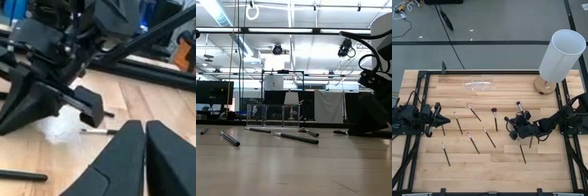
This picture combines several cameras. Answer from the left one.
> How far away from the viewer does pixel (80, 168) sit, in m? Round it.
Approx. 0.44 m.
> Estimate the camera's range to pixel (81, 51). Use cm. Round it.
Approx. 48 cm.
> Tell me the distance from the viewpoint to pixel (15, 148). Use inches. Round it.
Approx. 17 in.
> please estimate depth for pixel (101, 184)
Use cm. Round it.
Approx. 7 cm.
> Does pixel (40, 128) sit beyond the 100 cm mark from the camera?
No.
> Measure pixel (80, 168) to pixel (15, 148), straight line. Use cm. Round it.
Approx. 8 cm.
